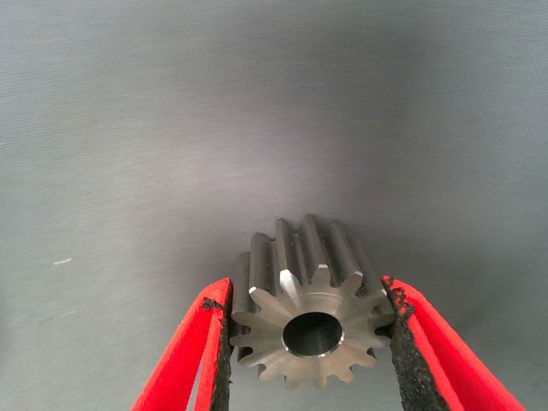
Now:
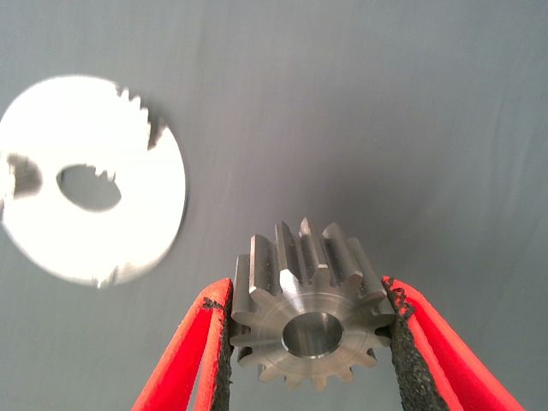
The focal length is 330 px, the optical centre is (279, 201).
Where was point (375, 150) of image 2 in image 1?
[360, 159]
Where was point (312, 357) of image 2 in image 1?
moved
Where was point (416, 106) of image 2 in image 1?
[467, 33]
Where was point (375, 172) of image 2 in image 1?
[362, 209]
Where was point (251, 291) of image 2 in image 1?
on the gripper
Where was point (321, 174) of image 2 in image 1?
[233, 225]
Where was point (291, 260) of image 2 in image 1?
on the gripper
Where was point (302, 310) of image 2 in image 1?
moved
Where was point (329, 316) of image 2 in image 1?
moved
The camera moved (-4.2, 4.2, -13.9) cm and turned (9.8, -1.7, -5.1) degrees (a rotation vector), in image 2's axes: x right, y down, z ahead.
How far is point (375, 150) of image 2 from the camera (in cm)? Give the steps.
In image 1: (360, 159)
Lens distortion: small
Corrected for the turn = (360, 159) rotated by (-9.8, 1.7, 5.1) degrees = (371, 223)
Disparity in y = 223 - 150 = 73 px
Pixels from centre = 223 - 201 = 22 px
Depth = (focal length * move down - pixels from centre * move ahead) / disparity = (330 * 4.2 - 22 * (-13.9)) / 73 = (1386 - (-305.8)) / 73 = 1691.8 / 73 = 23.2 cm
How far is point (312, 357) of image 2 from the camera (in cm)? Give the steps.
In image 1: it moved, so can't triangulate
Depth by eye ≈ 8.6 cm
